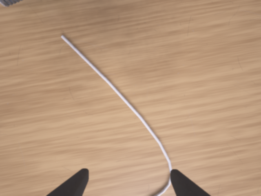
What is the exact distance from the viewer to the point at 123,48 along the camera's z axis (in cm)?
21.1

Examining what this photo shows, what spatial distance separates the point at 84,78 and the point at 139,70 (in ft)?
0.226

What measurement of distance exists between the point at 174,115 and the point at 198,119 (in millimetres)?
31

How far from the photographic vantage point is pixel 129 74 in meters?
0.211

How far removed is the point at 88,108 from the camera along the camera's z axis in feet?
0.691

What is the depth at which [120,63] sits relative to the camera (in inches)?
8.31

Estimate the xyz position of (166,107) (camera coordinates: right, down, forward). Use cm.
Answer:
(4.5, 1.2, 21.2)

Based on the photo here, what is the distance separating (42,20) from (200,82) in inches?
8.26

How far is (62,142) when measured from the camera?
21.0cm

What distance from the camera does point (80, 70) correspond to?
0.210 m

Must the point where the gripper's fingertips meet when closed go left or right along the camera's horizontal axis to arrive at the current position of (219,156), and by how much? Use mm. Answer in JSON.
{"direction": "right", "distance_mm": 113}

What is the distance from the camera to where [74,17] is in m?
0.210

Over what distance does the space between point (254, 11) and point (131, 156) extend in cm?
23.8

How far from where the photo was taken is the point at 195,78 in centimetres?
21.3

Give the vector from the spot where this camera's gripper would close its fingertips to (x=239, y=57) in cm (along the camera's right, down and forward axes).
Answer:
(13.7, -11.7, 6.7)

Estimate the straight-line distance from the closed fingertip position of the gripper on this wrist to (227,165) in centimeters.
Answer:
14.1

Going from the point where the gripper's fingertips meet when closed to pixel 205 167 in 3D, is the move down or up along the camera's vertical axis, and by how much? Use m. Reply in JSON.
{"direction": "down", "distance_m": 0.021}

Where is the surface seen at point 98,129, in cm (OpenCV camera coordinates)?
(-4.0, 3.9, 21.1)

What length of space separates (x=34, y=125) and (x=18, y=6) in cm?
14.6

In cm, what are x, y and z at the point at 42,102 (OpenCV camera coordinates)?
(-10.8, 0.6, 21.0)

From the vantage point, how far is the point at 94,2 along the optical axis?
21.0 centimetres

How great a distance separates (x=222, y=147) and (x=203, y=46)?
129 millimetres
